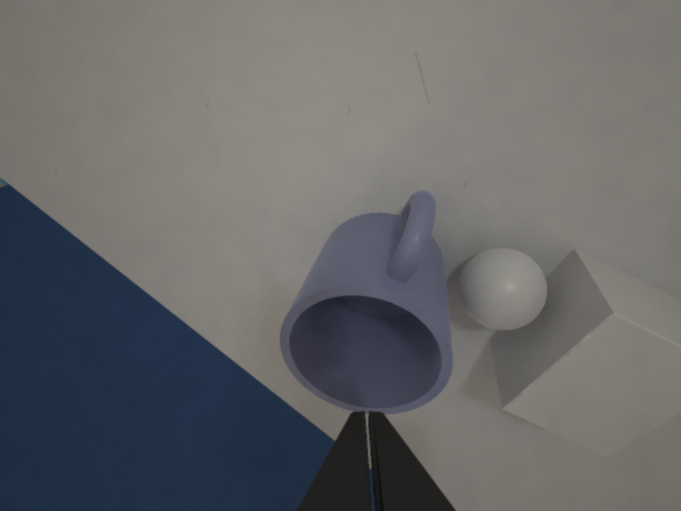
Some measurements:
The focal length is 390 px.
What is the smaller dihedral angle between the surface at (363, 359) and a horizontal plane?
89°
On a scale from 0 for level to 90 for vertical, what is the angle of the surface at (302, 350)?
89°
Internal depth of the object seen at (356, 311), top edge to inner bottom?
6 centimeters
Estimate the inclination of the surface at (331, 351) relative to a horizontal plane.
89°
